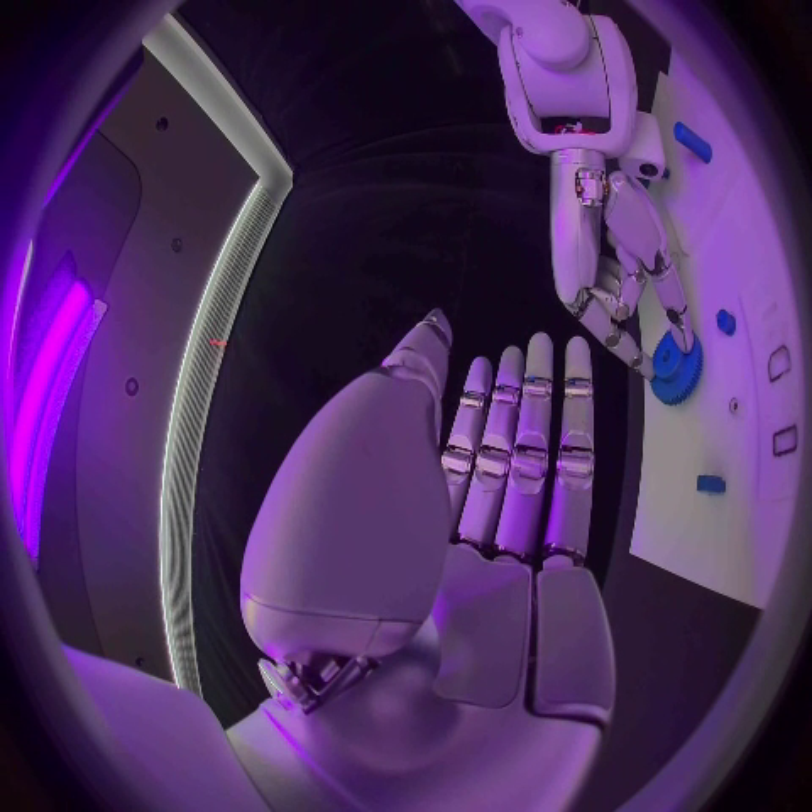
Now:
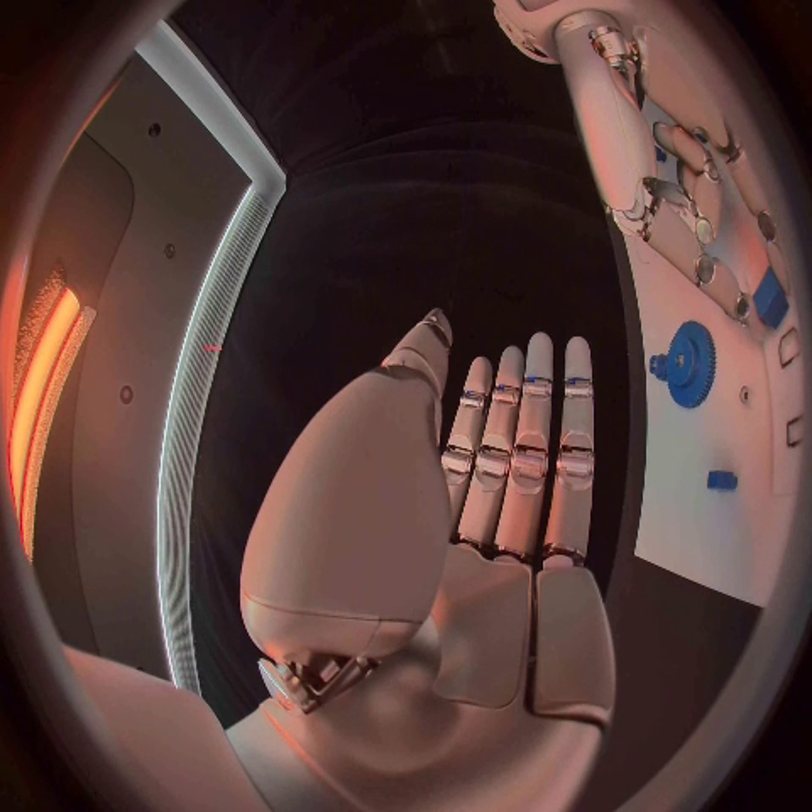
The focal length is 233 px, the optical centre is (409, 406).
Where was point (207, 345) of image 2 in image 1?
[211, 341]
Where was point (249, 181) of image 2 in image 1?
[256, 177]
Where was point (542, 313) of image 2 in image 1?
[542, 314]
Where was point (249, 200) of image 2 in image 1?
[256, 196]
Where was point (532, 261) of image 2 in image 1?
[534, 264]
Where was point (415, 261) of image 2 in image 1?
[420, 261]
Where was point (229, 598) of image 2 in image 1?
[231, 590]
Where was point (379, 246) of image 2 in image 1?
[385, 245]
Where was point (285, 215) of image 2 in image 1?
[290, 213]
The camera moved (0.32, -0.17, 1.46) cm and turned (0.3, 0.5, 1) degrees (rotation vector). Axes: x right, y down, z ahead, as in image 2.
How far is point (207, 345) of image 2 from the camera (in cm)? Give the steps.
Match in image 1: (211, 341)
Lens distortion: too large to triangulate
Estimated depth ≈ 94.4 cm
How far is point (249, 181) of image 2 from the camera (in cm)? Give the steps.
Match in image 1: (256, 177)
Lens distortion: too large to triangulate
Estimated depth ≈ 101.7 cm
